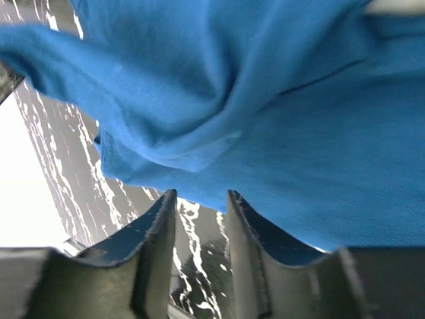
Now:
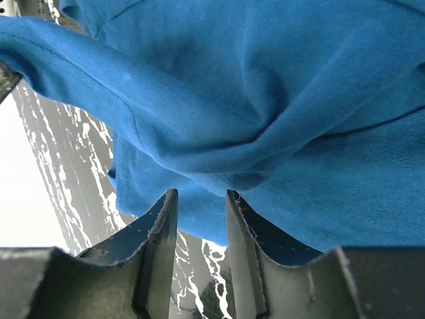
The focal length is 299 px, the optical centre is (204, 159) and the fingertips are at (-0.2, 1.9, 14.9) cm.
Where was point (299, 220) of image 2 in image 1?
[255, 173]
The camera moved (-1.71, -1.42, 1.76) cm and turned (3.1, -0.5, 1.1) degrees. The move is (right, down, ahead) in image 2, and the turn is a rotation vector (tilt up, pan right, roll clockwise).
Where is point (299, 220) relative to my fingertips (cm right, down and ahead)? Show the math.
Match in image 1: (255, 173)
Lens distortion: small
With the camera's turn undone = (255, 173) rotated by (-3.1, 0.5, -1.1) degrees = (258, 188)
Shift in x = 258 - 299 = -41 px
Pixels from centre = 258 - 204 = 54 px
Depth = (focal length * move right - pixels from centre * move ahead) / shift = (299 * (-1.71) - 54 * 1.76) / (-41) = (-511.29 - 95.04) / (-41) = -606.33 / (-41) = 14.8 cm
Right of the camera = (x - centre x) * depth / focal length = (299 - 204) * 14.8 / 299 = 4.7 cm
Down from the camera = (y - centre y) * depth / focal length = (220 - 159) * 14.8 / 299 = 3.0 cm
From the fingertips = (right, down, depth) - fingertips = (4.7, 3.0, 14.8) - (-0.2, 1.9, 14.9) = (4.9, 1.1, -0.1) cm
Between the fingers? maybe
